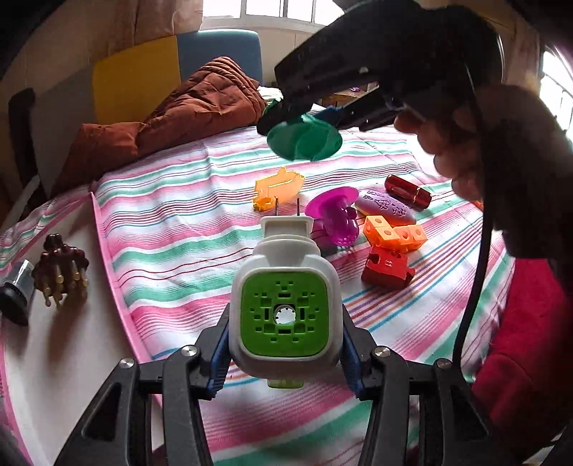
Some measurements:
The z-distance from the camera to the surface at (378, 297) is 16.8 centimeters.
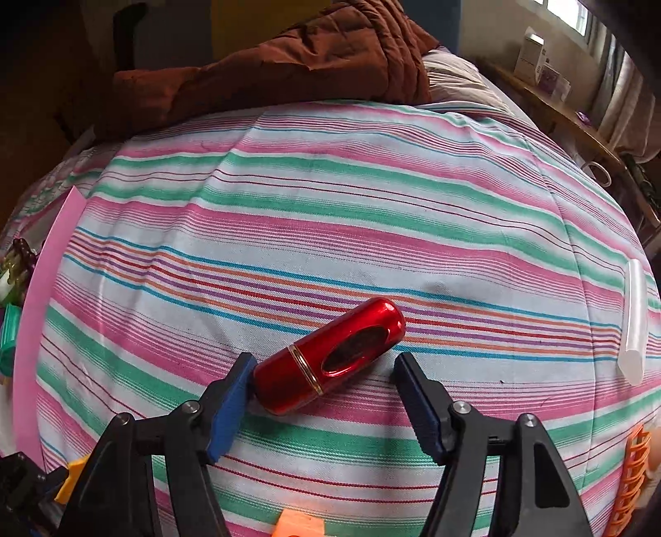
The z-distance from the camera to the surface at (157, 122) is 21.8 centimeters.
